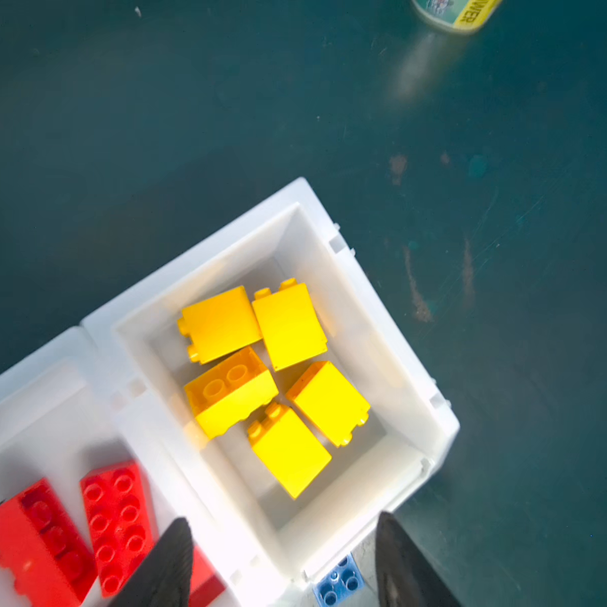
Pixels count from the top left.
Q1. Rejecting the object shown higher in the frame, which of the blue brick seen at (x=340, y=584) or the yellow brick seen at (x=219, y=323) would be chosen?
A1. the blue brick

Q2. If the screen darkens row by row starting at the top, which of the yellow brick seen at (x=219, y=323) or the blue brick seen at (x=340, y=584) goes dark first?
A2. the yellow brick

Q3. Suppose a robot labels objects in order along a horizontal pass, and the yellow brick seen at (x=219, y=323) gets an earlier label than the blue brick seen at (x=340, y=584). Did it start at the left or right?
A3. left

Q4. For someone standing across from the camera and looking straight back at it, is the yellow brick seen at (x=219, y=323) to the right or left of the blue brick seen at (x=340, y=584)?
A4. right

